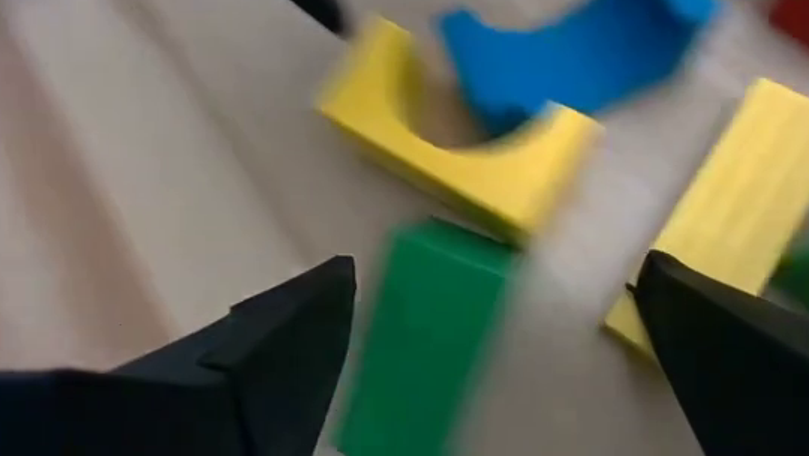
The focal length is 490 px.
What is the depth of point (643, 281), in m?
0.106
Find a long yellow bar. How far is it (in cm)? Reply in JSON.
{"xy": [772, 164], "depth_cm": 10.6}
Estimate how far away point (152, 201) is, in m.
0.155
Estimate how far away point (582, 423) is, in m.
0.120
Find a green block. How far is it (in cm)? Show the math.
Pixel: (448, 269)
Edge pixels: (369, 332), (476, 362)
Size in the image = sqrt((476 - 369)^2 + (362 - 332)^2) = 111 px
True size: about 2.4 cm
Depth = focal length * true size / size in the image = 490 * 2.4 / 111 = 10.6 cm
